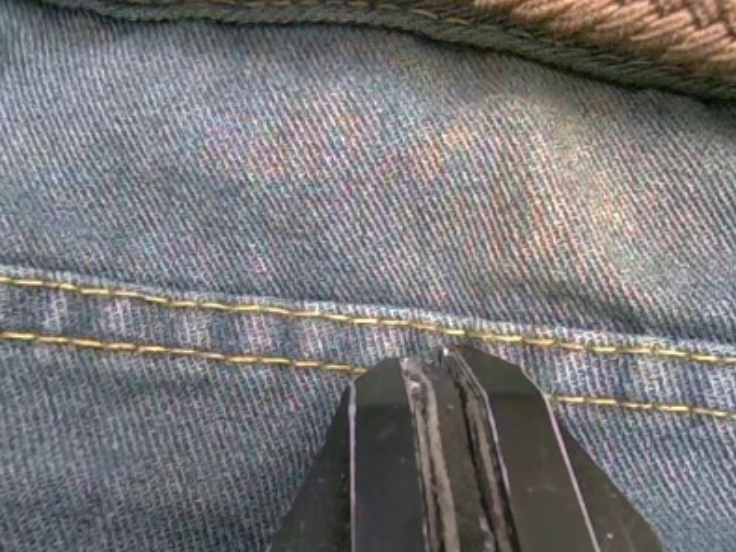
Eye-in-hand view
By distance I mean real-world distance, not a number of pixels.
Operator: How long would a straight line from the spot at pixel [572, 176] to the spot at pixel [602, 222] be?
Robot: Around 0.8 centimeters
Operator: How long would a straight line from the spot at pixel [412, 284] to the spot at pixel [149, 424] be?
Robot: Around 4.0 centimeters
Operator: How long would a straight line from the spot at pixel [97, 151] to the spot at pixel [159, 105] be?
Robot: Around 1.1 centimeters
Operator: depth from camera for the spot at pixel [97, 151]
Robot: Around 10.9 centimeters
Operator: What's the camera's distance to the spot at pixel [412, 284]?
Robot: Around 10.3 centimeters
